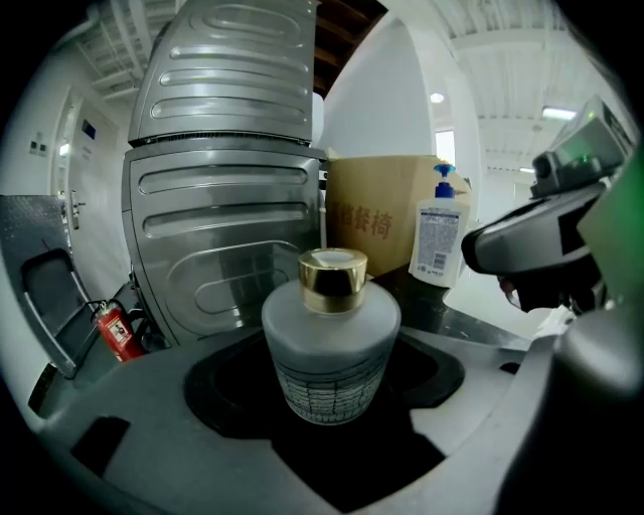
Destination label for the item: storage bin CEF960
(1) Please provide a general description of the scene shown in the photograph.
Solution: A wide-angle view shows an indoor space with white walls, in which a frosted bottle with a shiny gold cap stands in the foreground. Behind it are stacked silver metal units with ribbed panels, a cardboard box and a white pump bottle. A red fire extinguisher and a dark chair are visible on the left, and part of a mechanical device appears on the right.
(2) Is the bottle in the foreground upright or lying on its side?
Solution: The bottle is standing upright.
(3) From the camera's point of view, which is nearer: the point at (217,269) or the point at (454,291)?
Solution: point at (454,291)
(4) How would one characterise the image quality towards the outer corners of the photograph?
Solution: The corners fade to black, and the view is strongly curved by a fisheye-like lens.
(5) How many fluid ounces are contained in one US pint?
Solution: 16 US fluid ounces
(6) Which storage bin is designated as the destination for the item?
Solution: The designated destination is storage bin CEF960.
